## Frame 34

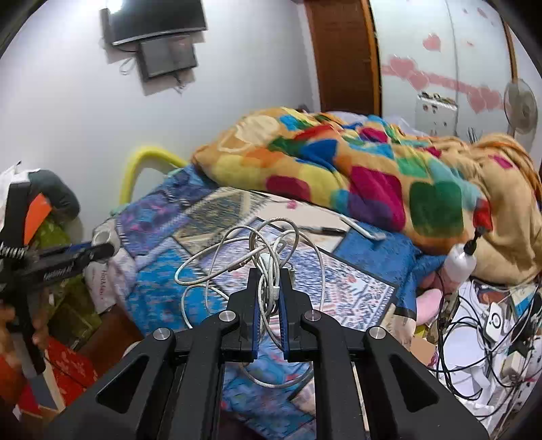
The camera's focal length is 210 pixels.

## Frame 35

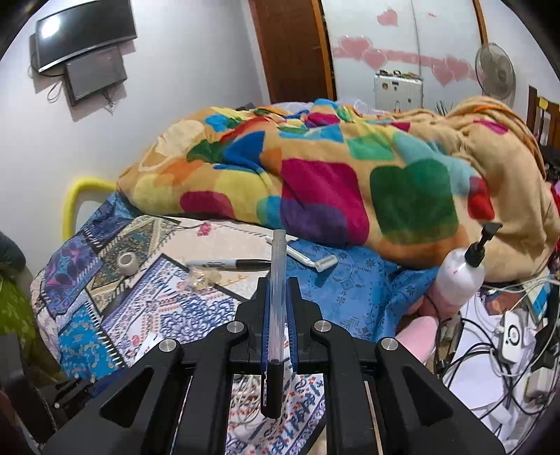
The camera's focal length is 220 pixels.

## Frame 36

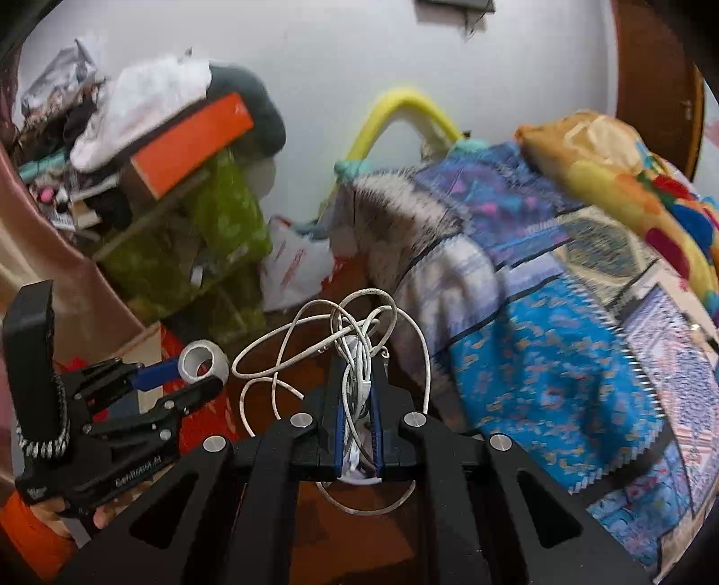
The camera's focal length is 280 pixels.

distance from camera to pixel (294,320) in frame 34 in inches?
3 inches
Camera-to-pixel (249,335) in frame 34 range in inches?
3 inches
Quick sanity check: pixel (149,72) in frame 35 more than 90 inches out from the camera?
nope
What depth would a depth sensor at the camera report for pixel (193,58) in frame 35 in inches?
52 inches
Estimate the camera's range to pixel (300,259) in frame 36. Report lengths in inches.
35 inches
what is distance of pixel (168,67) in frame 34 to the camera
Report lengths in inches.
37 inches
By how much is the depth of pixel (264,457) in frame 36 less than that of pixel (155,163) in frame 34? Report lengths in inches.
45 inches
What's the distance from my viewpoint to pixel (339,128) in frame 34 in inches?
32 inches
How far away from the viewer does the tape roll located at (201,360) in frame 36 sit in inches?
8 inches
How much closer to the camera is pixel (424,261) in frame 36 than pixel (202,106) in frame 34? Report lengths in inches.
39 inches
